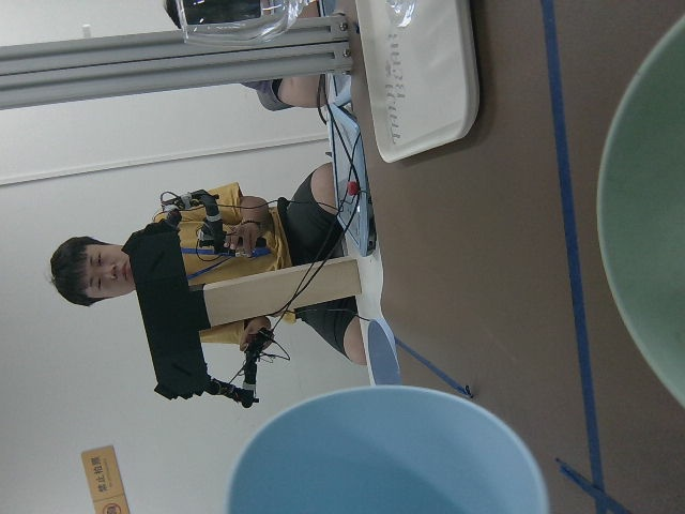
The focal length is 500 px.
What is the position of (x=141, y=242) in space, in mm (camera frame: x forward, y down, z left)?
(1168, -41, 472)

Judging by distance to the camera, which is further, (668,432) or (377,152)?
(377,152)

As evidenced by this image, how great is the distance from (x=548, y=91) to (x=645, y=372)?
0.527ft

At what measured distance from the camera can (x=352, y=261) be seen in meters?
1.281

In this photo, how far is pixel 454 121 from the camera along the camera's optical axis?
1.299 ft

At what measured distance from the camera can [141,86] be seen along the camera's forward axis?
581mm

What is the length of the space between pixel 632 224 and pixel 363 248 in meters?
0.902

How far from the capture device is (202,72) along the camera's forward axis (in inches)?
23.32

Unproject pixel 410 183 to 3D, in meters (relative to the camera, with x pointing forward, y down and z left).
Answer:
(0.523, -0.080, -0.071)

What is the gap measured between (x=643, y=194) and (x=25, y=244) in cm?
261.9

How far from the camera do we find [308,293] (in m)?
1.264

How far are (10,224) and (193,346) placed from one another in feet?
5.245

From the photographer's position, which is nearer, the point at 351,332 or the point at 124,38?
the point at 124,38

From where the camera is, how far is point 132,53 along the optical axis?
1.864 ft

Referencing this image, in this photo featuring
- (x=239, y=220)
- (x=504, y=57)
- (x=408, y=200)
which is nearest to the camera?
(x=504, y=57)

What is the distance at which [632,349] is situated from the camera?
259 millimetres

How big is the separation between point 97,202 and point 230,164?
63.9cm

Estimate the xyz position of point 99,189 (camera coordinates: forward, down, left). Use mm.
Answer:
(2328, -332, 1142)

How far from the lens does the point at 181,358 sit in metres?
1.213

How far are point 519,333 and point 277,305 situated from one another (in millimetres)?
943

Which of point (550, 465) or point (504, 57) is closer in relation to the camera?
point (504, 57)

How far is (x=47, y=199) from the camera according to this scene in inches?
90.05

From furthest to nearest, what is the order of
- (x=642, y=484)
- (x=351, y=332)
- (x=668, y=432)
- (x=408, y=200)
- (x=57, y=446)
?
(x=57, y=446)
(x=351, y=332)
(x=408, y=200)
(x=642, y=484)
(x=668, y=432)
